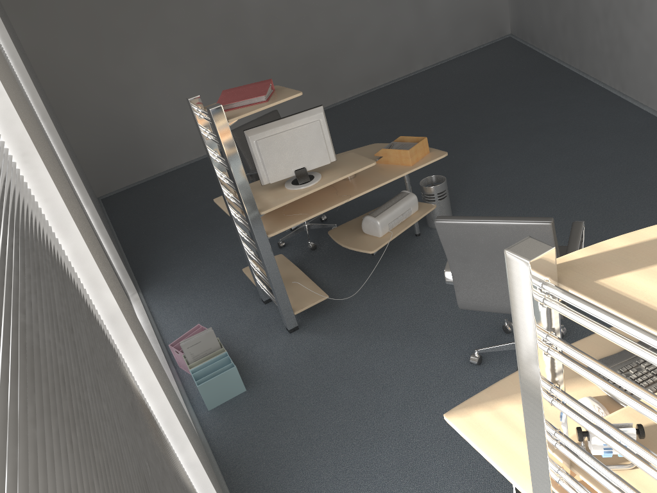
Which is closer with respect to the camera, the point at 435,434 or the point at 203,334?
the point at 435,434

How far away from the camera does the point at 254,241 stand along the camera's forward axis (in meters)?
3.76

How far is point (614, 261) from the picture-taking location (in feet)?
3.99

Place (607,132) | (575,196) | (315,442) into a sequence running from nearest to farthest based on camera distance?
(315,442), (575,196), (607,132)

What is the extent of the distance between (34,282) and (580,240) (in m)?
2.29

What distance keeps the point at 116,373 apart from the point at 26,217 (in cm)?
48

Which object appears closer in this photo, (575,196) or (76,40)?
(575,196)

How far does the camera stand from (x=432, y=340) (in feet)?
11.1

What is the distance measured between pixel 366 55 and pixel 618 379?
791 cm

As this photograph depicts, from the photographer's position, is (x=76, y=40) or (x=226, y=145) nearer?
(x=226, y=145)

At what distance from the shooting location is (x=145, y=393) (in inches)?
77.7

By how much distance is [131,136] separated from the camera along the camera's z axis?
7.29 m

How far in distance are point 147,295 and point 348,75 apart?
4.98m

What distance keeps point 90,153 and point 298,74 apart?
299 centimetres

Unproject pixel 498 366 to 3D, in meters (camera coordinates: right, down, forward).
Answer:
(0.92, 0.65, 3.08)

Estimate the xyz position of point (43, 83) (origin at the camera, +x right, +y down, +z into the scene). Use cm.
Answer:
(-334, -191, 665)

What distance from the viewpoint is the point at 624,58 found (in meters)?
5.73

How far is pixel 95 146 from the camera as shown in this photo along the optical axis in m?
7.14

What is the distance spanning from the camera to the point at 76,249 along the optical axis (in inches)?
67.2

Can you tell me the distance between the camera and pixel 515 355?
3.12m

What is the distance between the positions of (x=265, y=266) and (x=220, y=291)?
1108 millimetres

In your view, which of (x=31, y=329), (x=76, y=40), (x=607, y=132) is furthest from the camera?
(x=76, y=40)

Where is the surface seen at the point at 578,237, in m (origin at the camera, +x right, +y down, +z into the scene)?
(1.13, -0.04, 2.58)
